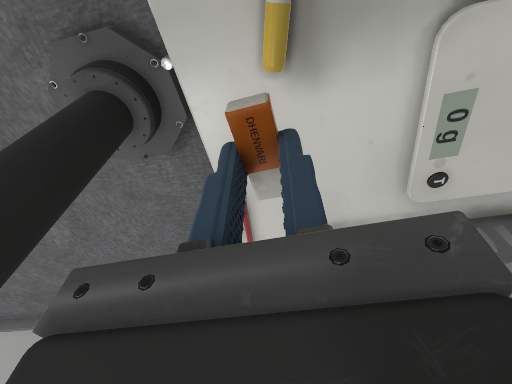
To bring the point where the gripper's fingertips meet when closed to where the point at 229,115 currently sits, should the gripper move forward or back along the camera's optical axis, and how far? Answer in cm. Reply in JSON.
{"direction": "back", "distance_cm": 2.3}

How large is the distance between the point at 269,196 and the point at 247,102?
59 mm

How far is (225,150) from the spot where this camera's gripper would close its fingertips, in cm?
2.3

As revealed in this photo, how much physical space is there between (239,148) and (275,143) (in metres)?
0.019

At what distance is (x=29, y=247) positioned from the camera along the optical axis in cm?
50.0

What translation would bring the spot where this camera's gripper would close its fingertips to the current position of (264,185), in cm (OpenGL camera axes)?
(0.1, -2.0, -0.5)

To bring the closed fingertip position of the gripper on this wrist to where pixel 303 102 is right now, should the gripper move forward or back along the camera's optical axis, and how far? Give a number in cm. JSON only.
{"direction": "forward", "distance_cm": 7.3}

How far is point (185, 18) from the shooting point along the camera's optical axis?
0.622ft

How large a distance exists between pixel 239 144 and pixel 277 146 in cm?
2.0

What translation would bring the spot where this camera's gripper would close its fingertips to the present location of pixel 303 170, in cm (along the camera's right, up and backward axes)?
(1.6, -1.5, 4.2)

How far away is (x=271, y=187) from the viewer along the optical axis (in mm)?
158

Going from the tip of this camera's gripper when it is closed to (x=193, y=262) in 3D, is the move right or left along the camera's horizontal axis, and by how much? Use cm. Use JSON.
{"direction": "left", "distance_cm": 2.1}

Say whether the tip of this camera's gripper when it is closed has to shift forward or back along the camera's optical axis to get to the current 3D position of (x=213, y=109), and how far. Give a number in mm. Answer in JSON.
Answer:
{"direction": "forward", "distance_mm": 80}

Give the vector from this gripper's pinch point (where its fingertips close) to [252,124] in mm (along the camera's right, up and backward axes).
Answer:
(-5, 10, 20)

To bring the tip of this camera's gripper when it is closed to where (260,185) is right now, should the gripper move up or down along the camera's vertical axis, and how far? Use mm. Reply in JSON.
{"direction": "down", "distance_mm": 20}

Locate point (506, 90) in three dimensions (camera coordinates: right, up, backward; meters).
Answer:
(0.187, 0.076, -0.197)

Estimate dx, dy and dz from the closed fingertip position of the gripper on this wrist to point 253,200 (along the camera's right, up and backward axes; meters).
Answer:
(-0.006, -0.034, -0.147)

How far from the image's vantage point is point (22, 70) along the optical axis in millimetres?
921

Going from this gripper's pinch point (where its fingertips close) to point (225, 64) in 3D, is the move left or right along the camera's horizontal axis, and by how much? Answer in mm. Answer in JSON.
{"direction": "left", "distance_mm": 28}

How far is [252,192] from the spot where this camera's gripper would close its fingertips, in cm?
14.2
